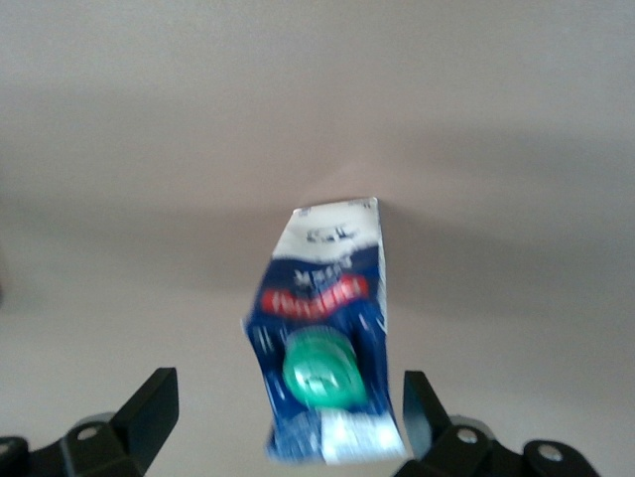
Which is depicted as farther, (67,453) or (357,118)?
(357,118)

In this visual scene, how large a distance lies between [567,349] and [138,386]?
1.561ft

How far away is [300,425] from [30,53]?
350mm

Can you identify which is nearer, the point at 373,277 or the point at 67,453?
the point at 67,453

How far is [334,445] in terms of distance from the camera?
187 mm

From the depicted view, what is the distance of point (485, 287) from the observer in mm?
359

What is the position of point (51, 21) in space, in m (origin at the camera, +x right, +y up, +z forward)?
(-0.208, 0.169, 0.295)

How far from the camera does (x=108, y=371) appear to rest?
1.480 feet

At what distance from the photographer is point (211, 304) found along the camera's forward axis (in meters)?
0.395

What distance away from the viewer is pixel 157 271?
38.5cm

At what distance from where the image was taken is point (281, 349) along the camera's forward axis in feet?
0.618

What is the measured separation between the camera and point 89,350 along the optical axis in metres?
0.439

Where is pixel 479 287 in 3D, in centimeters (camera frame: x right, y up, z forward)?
(15.0, -4.5, 36.0)

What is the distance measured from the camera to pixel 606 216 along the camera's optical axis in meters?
0.321

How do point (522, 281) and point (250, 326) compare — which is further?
point (522, 281)

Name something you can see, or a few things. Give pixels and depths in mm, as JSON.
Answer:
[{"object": "milk", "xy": [327, 298], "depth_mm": 211}]

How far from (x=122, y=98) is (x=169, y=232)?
121 mm

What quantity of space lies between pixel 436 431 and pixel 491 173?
0.254 m
